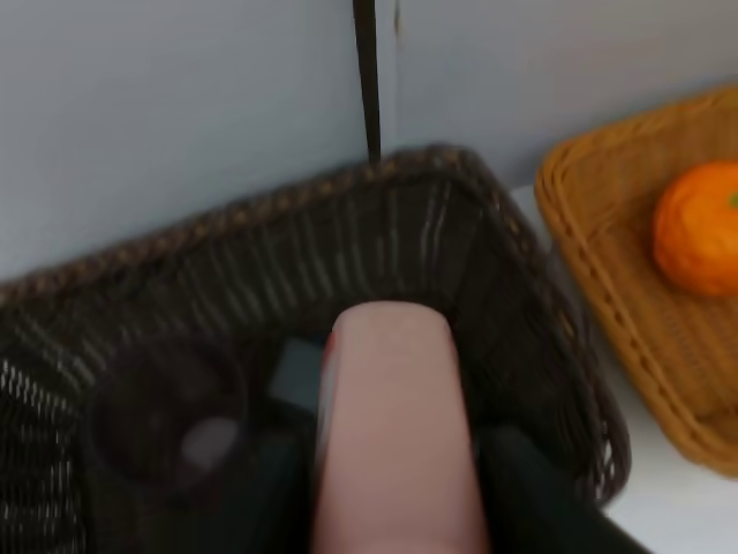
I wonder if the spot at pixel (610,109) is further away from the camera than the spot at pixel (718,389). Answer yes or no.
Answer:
yes
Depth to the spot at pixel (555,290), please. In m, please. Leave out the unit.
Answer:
0.399
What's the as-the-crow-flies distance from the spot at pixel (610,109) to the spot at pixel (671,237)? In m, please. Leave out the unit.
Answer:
0.124
